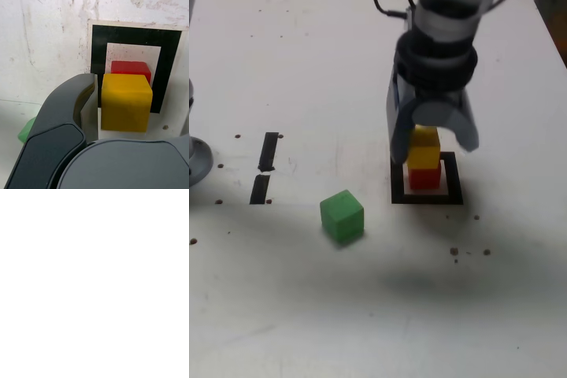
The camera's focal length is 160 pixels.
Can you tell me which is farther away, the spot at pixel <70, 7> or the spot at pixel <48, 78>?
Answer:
The spot at pixel <48, 78>.
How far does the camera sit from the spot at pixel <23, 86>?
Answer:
22.2 centimeters.
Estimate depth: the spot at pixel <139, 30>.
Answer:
17.4 centimeters.
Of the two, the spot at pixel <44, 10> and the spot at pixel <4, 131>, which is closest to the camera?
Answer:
The spot at pixel <44, 10>.
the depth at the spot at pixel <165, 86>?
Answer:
20.0 centimeters.
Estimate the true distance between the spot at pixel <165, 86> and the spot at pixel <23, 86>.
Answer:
18.7 centimeters.
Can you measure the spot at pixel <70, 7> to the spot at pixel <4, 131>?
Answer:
22.1 centimeters.
